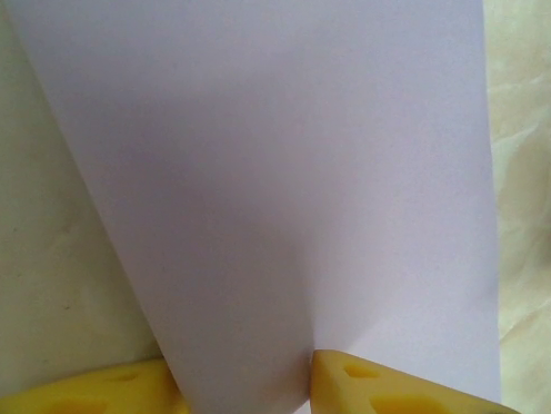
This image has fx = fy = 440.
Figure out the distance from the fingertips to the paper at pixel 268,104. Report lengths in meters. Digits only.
0.057
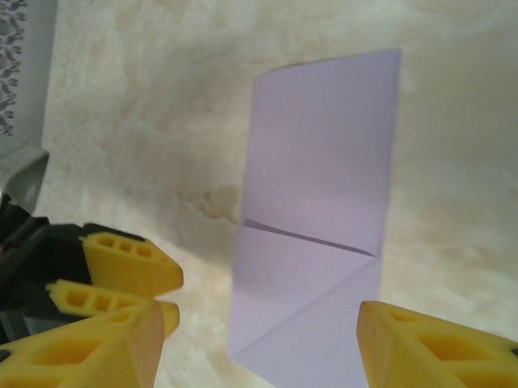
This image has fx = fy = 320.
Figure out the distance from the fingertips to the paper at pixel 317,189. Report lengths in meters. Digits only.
0.105
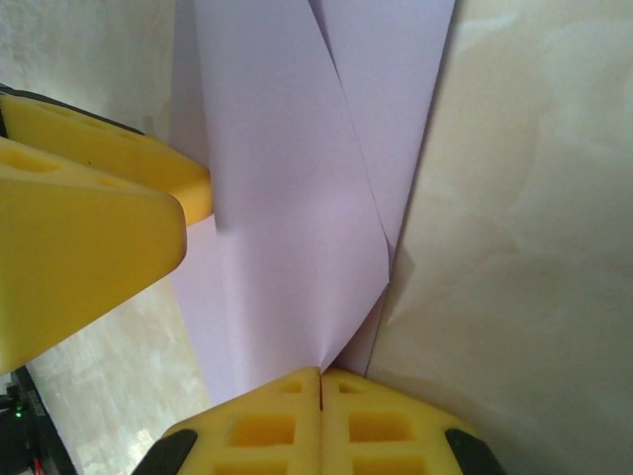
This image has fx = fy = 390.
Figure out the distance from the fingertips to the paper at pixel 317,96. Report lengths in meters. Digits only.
0.067
